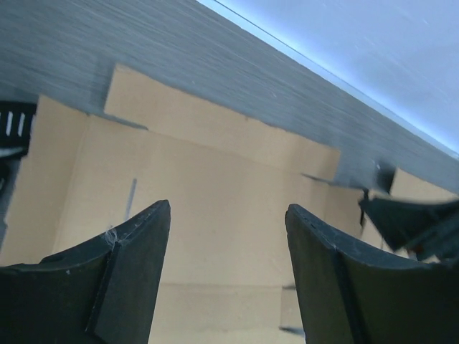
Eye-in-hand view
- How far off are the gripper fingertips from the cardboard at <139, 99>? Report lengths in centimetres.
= 23.6
